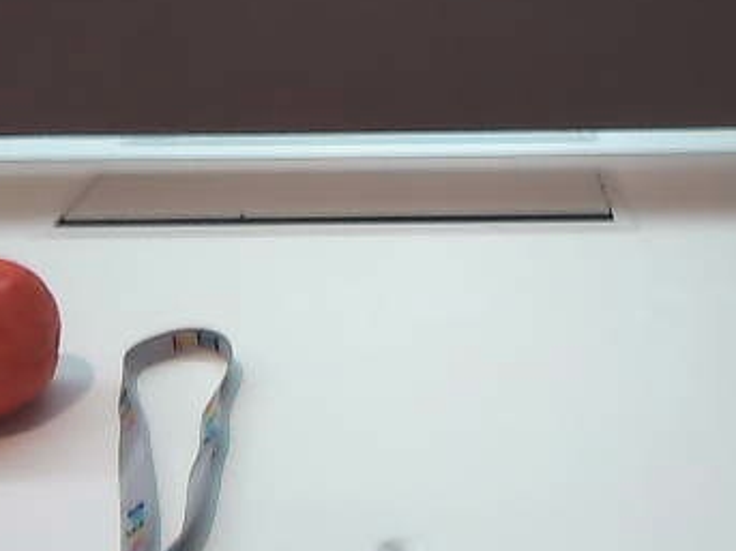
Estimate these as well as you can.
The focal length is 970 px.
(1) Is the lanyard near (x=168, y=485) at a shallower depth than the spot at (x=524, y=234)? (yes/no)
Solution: yes
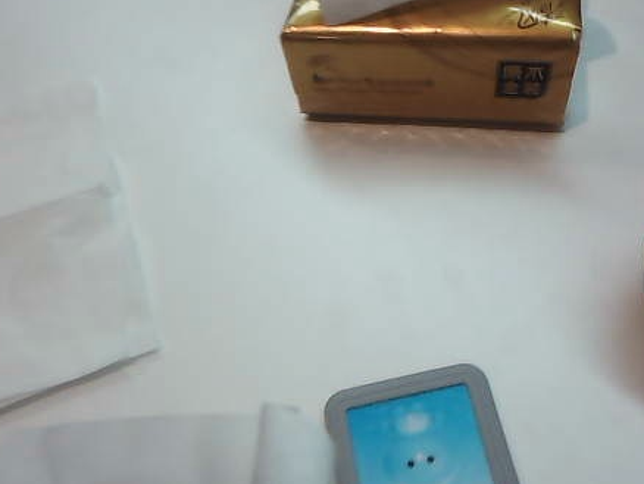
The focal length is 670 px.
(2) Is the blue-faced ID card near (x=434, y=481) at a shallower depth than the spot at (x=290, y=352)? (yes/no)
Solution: yes
